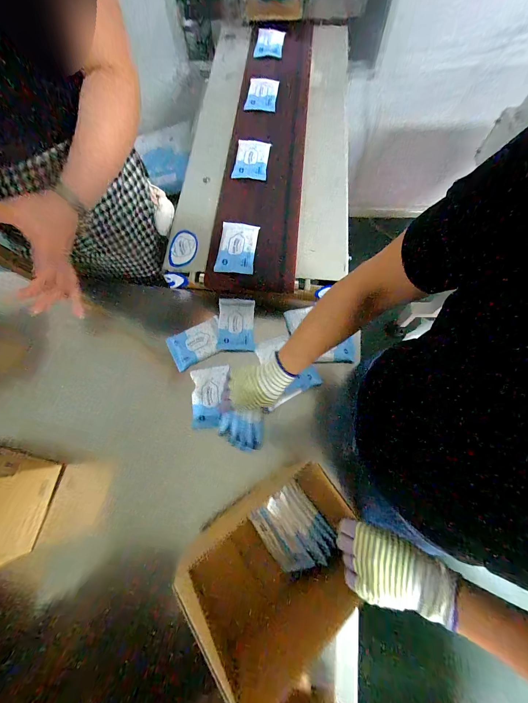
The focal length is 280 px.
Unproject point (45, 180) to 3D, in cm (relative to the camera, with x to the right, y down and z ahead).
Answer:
(-40.2, -31.5, 51.4)

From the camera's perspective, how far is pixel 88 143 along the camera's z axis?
1.673ft

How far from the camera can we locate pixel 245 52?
1.002 meters

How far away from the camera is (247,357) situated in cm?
65.8

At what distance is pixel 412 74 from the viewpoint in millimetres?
342

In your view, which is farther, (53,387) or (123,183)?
(53,387)

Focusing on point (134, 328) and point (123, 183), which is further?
point (134, 328)

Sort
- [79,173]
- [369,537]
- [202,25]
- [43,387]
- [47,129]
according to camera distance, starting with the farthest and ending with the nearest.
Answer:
[202,25] → [43,387] → [79,173] → [47,129] → [369,537]

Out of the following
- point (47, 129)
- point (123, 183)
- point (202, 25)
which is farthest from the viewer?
point (202, 25)

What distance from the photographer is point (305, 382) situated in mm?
628

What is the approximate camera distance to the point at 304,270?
0.898 m

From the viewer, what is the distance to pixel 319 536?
0.467m

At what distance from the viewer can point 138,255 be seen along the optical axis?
2.370ft

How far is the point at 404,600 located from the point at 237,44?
151.1cm

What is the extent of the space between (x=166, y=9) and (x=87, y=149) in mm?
885

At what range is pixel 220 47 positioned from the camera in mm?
1016

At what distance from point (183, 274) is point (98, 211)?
210 mm

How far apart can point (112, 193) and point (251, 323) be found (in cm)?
40.6

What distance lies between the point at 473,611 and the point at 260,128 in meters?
1.270

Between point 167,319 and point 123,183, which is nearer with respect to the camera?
point 123,183

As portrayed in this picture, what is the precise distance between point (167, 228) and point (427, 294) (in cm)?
63.7

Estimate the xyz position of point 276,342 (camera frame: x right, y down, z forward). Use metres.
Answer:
(0.031, -0.021, 0.648)

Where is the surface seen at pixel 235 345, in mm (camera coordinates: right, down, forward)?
(-67, -15, 659)
